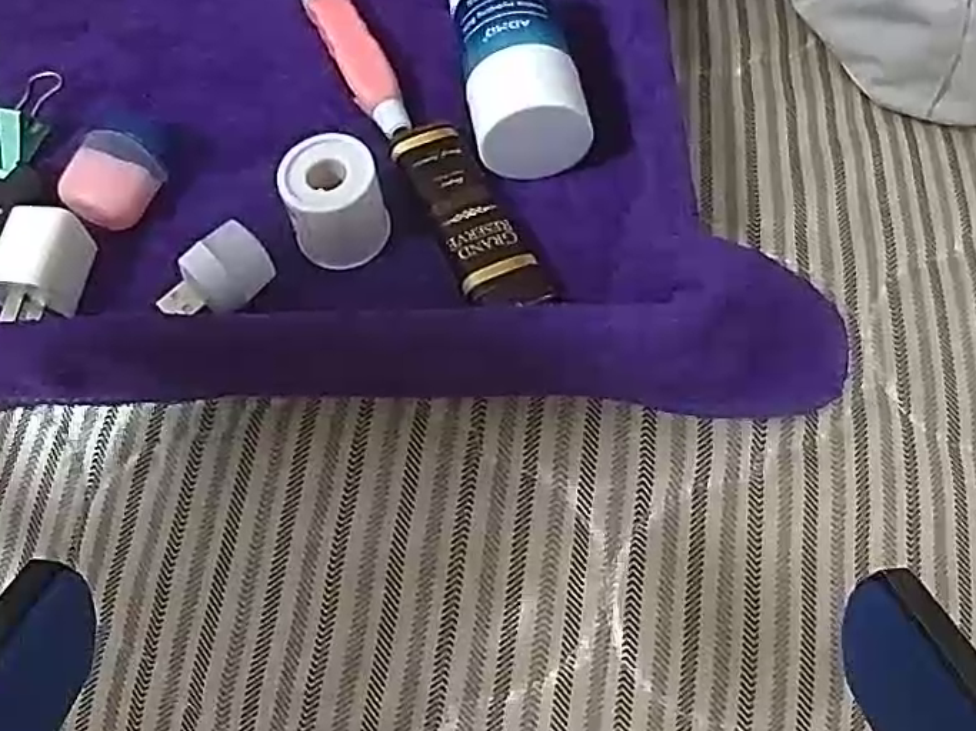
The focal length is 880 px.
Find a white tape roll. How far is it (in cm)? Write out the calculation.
Location: (329, 180)
Edge pixels: (317, 136), (350, 269)
Size in the image = sqrt((350 - 317)^2 + (269 - 136)^2) = 137 px
True size ≈ 4.1 cm
Distance from the camera = focal length * true size / size in the image = 880 * 4.1 / 137 = 26.3 cm
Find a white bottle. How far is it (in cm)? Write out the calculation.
Location: (528, 103)
Edge pixels: (465, 78), (568, 54)
Size in the image = sqrt((568 - 465)^2 + (78 - 54)^2) = 106 px
True size ≈ 3.3 cm
Distance from the camera = focal length * true size / size in the image = 880 * 3.3 / 106 = 27.4 cm
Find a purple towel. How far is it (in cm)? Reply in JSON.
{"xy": [163, 6], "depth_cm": 33.4}
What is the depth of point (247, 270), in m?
0.254
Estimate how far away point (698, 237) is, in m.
0.226
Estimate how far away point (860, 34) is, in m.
0.276
